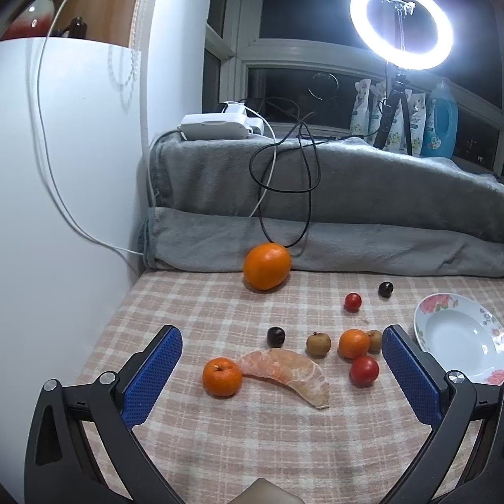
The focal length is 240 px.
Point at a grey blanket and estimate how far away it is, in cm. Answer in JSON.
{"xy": [393, 214], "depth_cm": 40.1}
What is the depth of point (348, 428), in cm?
18.1
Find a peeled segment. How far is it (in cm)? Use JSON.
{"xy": [289, 368], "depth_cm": 22.5}
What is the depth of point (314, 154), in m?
0.352
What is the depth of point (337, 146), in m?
0.355
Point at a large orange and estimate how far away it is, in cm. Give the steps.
Position in the image: (268, 261)
Edges: (253, 286), (280, 245)
Span in the image = √((280 − 253)² + (286 − 245)²) = 49 px
Actual span ≈ 7.3 cm
Depth = focal length × actual span / span in the image = 240 × 7.3 / 49 = 35.8 cm
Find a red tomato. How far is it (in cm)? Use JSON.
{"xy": [365, 368], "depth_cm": 21.9}
